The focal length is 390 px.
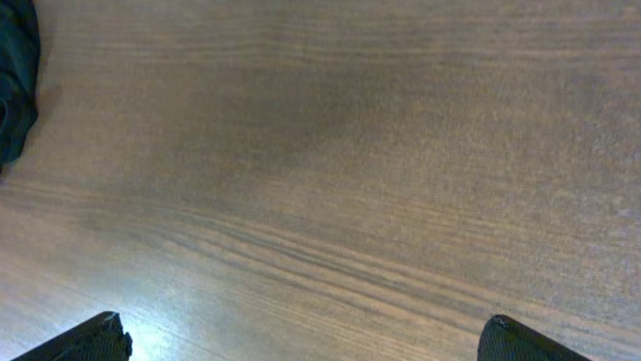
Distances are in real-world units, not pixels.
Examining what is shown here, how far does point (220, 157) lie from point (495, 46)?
0.722ft

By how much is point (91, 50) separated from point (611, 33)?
46.3 centimetres

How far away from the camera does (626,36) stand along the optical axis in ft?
0.771

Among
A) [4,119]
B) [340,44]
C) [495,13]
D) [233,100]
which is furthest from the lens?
[4,119]

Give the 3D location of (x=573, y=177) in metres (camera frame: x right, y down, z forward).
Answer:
(0.147, -0.002, 0.229)

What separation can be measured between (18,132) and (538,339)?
51.9 cm

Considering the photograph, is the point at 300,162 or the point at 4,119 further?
the point at 4,119

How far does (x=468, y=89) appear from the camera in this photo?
0.261 metres

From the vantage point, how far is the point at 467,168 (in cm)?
25.1

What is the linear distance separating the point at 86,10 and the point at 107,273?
0.303 meters

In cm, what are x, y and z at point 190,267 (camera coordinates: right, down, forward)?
(-10.8, 7.2, 31.2)

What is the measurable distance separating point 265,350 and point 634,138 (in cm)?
26.7

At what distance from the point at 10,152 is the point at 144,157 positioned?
19.6cm

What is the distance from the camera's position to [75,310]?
0.350m

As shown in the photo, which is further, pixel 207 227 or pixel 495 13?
pixel 207 227

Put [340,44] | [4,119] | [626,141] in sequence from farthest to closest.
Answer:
[4,119], [340,44], [626,141]

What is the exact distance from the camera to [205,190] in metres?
0.322

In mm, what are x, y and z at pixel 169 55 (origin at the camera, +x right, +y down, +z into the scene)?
(-146, -121, 369)

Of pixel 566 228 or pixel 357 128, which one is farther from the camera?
pixel 357 128

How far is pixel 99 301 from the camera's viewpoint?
0.342m

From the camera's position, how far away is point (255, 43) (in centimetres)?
33.3

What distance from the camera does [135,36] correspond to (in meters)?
0.391

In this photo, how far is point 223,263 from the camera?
302mm
